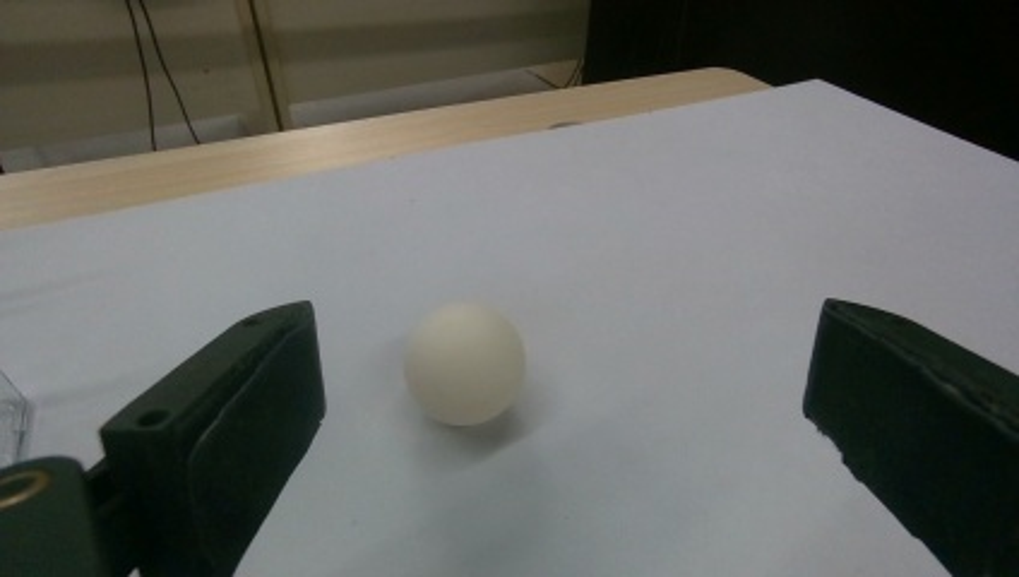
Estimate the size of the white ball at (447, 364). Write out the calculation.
True span ~ 3.8 cm
Edges: (404, 364), (525, 364)
Span in pixels = 525 - 404 = 121 px
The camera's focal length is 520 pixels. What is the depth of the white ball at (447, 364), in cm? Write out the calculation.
Distance = focal length * true span / span in pixels = 520 * 3.8 / 121 = 16.3 cm
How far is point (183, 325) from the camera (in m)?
0.201
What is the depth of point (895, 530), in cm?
16.1
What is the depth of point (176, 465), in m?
0.053
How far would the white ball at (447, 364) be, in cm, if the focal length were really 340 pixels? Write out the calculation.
Distance = focal length * true span / span in pixels = 340 * 3.8 / 121 = 10.7 cm
